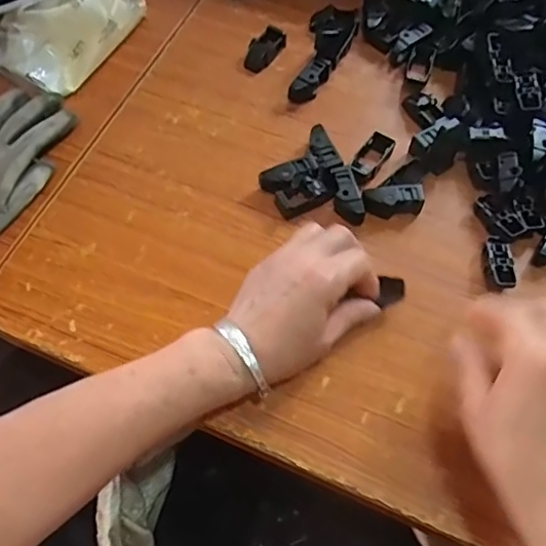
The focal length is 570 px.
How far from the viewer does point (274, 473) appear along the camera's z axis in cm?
55.3

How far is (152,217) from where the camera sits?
494 mm

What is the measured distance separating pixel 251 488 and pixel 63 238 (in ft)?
0.95

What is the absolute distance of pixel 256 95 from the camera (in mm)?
554

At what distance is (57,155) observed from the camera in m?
0.52

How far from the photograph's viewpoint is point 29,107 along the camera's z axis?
1.714 feet

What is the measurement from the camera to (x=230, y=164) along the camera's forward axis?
521 mm

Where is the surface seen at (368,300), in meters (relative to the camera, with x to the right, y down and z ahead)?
(0.073, 0.021, 0.435)

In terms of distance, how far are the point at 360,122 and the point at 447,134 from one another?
8.9 cm

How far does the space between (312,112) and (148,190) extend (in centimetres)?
17.3

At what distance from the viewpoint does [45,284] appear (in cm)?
46.5

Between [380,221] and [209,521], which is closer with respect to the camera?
[380,221]

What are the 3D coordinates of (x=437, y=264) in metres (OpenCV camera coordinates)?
(0.136, -0.007, 0.474)

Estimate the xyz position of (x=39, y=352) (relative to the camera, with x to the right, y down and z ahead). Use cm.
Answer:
(-18.0, 6.1, 44.2)

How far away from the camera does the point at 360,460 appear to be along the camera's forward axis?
40.2cm

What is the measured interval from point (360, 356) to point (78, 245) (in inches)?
9.77

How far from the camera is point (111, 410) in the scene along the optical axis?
0.34 metres

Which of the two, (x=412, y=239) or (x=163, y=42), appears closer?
(x=412, y=239)

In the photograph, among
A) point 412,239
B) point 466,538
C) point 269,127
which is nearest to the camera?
point 466,538

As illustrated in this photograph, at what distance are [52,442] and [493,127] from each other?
16.68 inches

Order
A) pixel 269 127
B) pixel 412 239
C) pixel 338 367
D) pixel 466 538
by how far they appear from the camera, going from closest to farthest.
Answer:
pixel 466 538 < pixel 338 367 < pixel 412 239 < pixel 269 127

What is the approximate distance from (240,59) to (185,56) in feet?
0.18

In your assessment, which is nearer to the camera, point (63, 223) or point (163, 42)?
point (63, 223)
